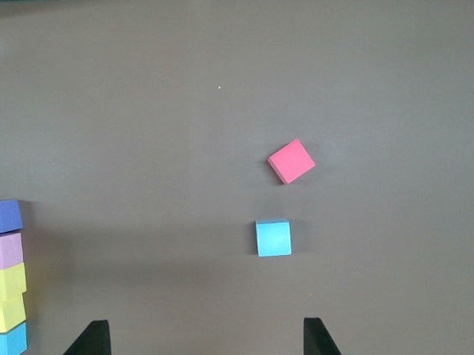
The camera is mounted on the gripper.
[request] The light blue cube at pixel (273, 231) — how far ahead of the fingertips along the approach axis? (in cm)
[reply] Around 42.9 cm to go.
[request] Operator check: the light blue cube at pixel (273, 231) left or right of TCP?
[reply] Right, judging by the image.
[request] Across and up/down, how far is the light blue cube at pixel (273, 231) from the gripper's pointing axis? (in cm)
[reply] You'd move 9.5 cm to the right and 3.8 cm down.
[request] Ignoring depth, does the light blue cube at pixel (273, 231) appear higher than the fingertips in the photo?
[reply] Yes.
